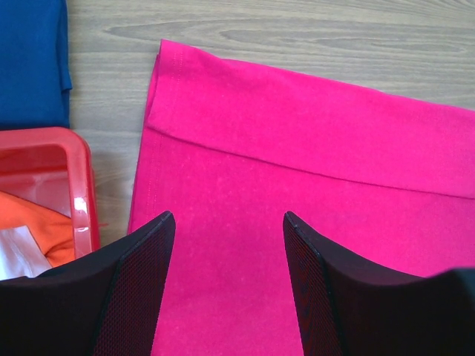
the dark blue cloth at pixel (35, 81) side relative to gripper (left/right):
left
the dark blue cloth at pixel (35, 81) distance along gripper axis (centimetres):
15.5
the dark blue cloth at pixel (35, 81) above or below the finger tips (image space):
above
